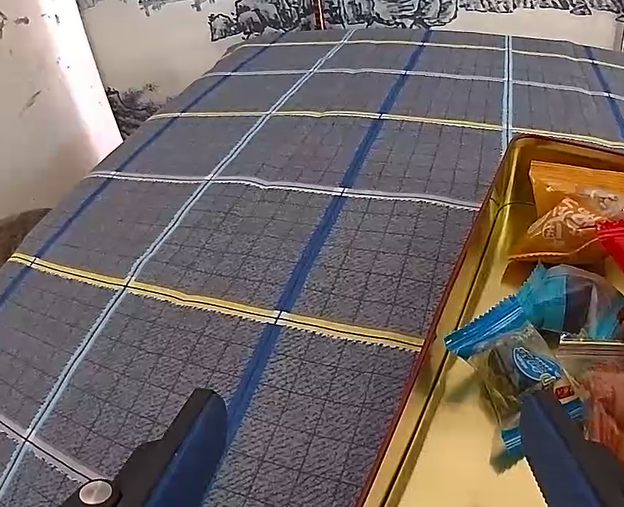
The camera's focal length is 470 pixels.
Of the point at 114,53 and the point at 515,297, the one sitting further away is the point at 114,53.
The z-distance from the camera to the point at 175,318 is 24.3 centimeters.
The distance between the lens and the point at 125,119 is 95.0 centimeters.
